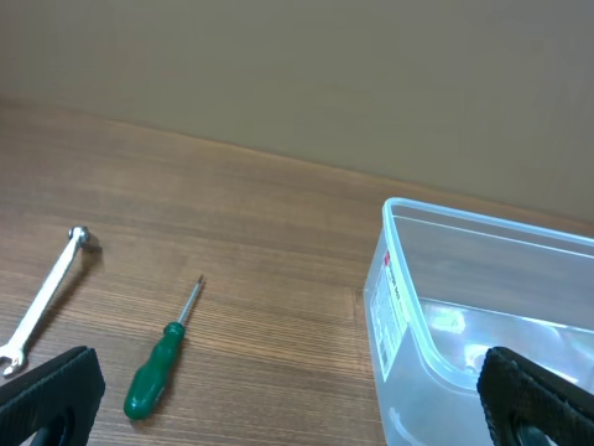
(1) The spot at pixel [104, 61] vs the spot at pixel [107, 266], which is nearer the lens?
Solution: The spot at pixel [107, 266].
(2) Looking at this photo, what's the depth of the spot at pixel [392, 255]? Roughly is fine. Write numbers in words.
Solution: Twenty-eight centimetres.
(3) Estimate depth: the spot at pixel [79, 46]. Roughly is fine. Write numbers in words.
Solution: Fifty-five centimetres.
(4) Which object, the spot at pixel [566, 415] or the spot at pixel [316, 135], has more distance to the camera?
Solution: The spot at pixel [316, 135].
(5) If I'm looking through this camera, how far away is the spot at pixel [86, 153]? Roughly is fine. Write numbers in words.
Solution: Fifty centimetres.
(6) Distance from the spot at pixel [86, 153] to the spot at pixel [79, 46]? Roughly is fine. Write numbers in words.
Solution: Seventeen centimetres.
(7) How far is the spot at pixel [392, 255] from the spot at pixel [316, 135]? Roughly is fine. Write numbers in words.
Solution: Thirty-six centimetres.
